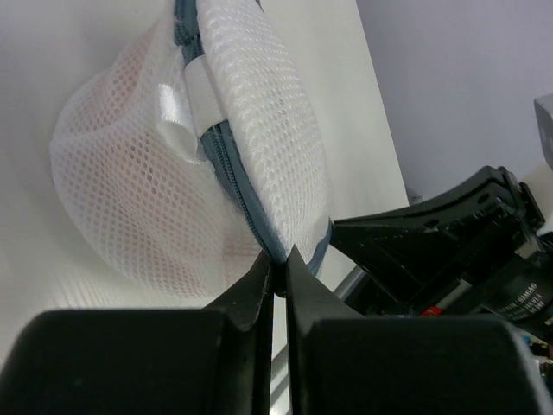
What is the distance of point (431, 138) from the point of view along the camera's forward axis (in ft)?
2.147

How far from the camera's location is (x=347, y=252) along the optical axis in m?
0.255

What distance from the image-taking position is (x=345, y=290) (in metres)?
0.431

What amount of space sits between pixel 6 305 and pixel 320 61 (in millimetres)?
430

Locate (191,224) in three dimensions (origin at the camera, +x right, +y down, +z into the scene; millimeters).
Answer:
(-40, 7, 152)

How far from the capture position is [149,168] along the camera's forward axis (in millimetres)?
143

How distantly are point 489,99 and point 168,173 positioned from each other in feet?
2.035

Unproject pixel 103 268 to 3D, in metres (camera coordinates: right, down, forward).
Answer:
(-0.113, 0.037, 0.213)

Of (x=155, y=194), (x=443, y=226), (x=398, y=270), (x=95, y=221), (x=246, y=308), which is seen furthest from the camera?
(x=398, y=270)

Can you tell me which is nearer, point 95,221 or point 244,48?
point 244,48

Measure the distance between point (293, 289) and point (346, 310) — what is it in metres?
0.019

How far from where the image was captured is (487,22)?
1.780ft

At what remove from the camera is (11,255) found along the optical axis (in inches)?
7.03

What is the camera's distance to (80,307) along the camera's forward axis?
20.0cm

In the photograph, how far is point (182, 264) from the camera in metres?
0.168

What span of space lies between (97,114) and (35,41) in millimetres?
89

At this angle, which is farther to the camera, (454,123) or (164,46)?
(454,123)

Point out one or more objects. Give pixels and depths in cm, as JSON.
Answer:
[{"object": "tan bra", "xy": [112, 164], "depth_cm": 15.0}]
